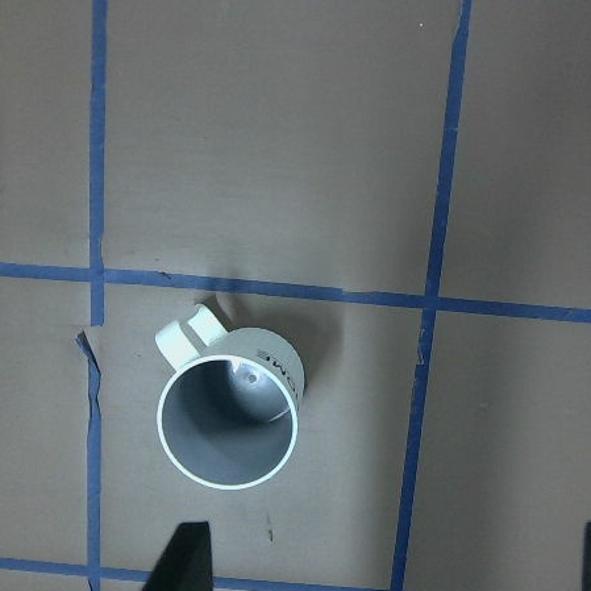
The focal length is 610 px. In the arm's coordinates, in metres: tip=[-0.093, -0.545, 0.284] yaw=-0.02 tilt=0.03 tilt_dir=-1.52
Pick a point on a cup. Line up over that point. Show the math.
Cup: at (232, 395)
Spot straight below the gripper: (364, 339)
Error right in the picture ~ -0.098 m
Error up in the picture ~ -0.040 m
Picture right, in the arm's axes = (cos(yaw), sin(yaw)) = (cos(-0.02), sin(-0.02)) = (1.000, -0.020)
Picture up, in the arm's axes = (-sin(yaw), cos(yaw)) = (0.020, 1.000)
Move = error right * picture right + error up * picture up = -0.098 * (1.000, -0.020) + (-0.040) * (0.020, 1.000) = (-0.099, -0.038) m
New position = tip + move = (-0.093, -0.545) + (-0.099, -0.038) = (-0.192, -0.583) m
Length of the move = sqrt((-0.099)**2 + (-0.038)**2) = 0.106 m
Lined up before the move (within 0.02 m)? 0.106 >= 0.02, so no
